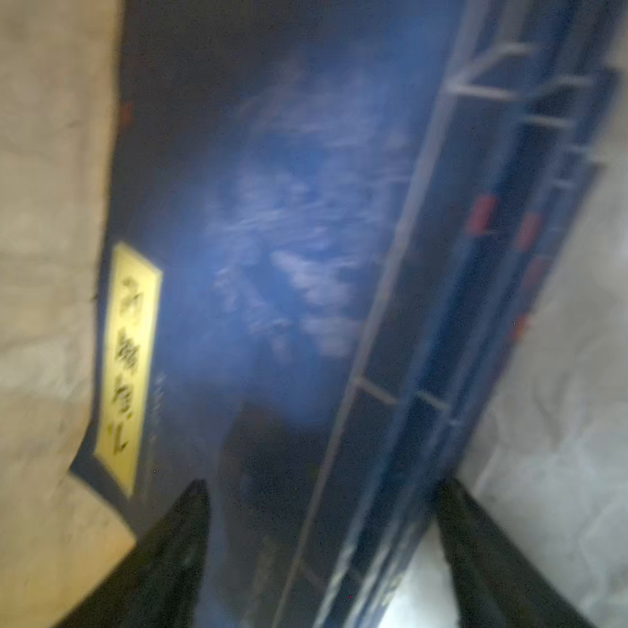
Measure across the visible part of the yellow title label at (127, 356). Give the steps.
Actual span ≈ 9.7 cm
Opposite edges: (117, 482), (137, 252)
Apparent span = √((137 − 117)² + (482 − 252)²) = 231 px
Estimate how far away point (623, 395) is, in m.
0.08
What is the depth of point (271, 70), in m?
0.08
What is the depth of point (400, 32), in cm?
6.5
